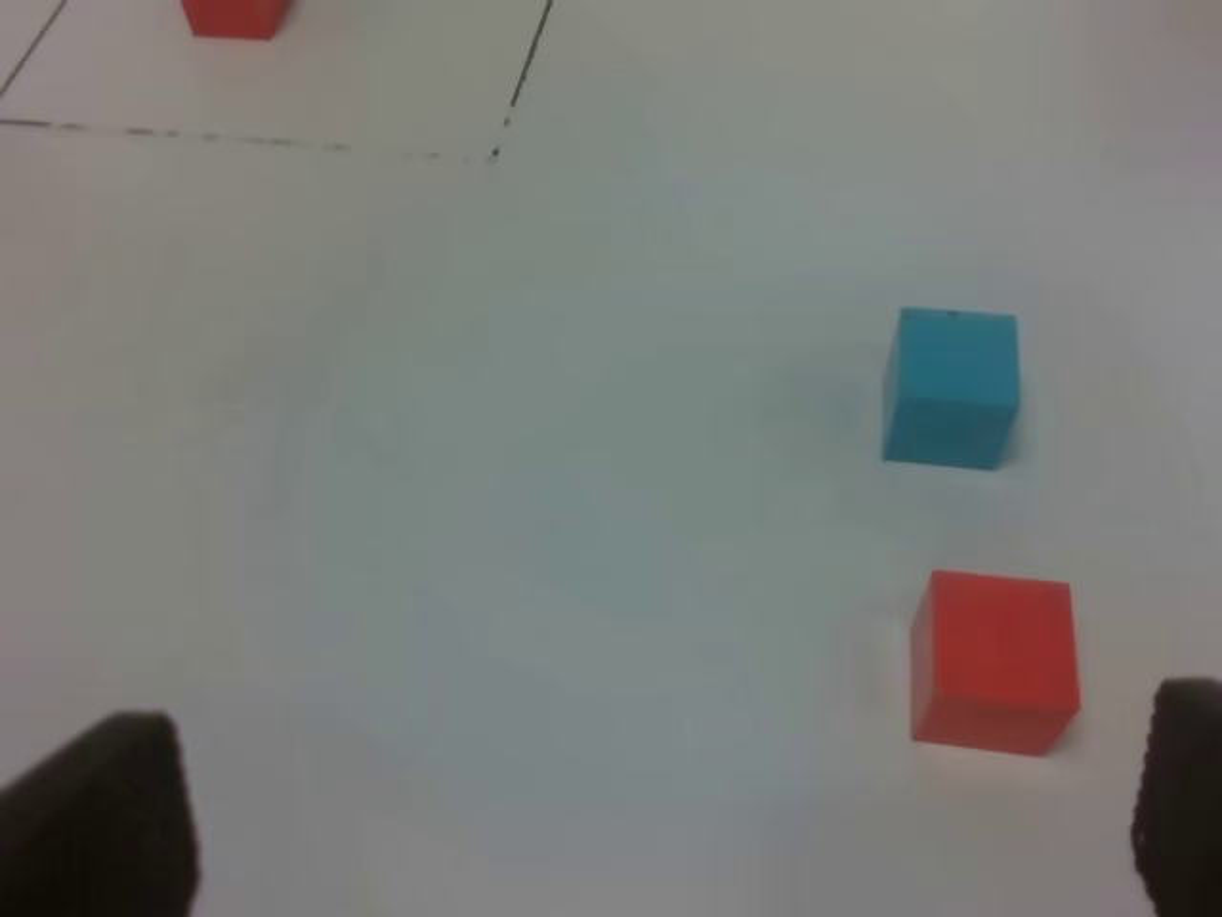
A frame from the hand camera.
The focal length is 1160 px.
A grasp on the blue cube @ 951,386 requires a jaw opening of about 4 cm.
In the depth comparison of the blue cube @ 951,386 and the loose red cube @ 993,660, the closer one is the loose red cube.
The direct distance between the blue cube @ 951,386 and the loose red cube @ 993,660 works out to 10 cm.
